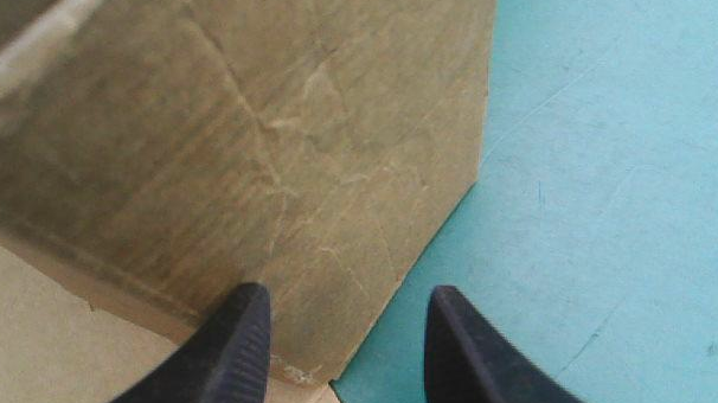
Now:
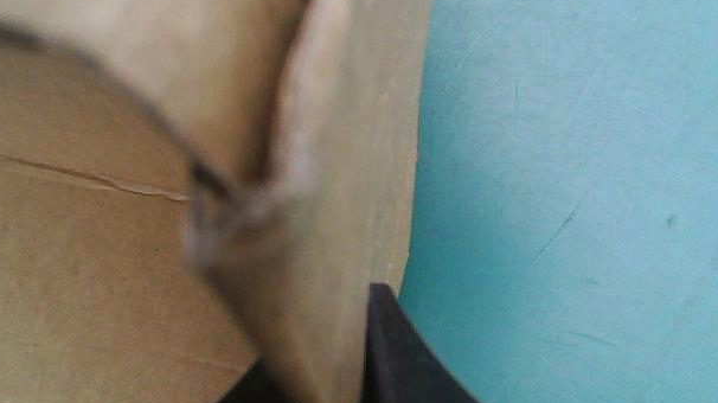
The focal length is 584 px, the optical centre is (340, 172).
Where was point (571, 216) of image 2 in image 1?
[598, 332]
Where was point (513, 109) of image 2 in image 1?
[536, 210]
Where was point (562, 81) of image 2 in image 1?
[588, 186]
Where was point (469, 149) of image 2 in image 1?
[487, 247]
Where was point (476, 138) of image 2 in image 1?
[495, 236]
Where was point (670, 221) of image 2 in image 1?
[711, 349]
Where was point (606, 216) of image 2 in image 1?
[637, 336]
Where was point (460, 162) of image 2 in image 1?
[476, 260]
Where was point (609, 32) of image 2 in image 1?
[637, 143]
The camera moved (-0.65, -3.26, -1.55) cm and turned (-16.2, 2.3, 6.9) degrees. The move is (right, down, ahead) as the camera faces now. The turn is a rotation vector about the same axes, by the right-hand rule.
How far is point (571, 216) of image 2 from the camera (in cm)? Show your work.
Same point in image 1: (598, 332)
Lens distortion: small
With the camera's turn undone = (598, 332) rotated by (16.2, -2.3, -6.9) degrees = (570, 133)
Shift in y = 133 - 216 = -83 px
Pixels from centre = 133 - 172 = -39 px
Depth = (focal length · move down - pixels from centre · move ahead) / shift = (584 · (-3.26) - (-39) · (-1.55)) / (-83) = (-1903.84 - 60.45) / (-83) = -1964.29 / (-83) = 23.7 cm
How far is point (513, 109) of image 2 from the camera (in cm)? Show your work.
Same point in image 1: (536, 210)
Lens distortion: small
With the camera's turn undone = (536, 210) rotated by (16.2, -2.3, -6.9) degrees = (508, 21)
Shift in y = 21 - 109 = -88 px
Pixels from centre = 21 - 172 = -151 px
Depth = (focal length · move down - pixels from centre · move ahead) / shift = (584 · (-3.26) - (-151) · (-1.55)) / (-88) = (-1903.84 - 234.05) / (-88) = -2137.89 / (-88) = 24.3 cm
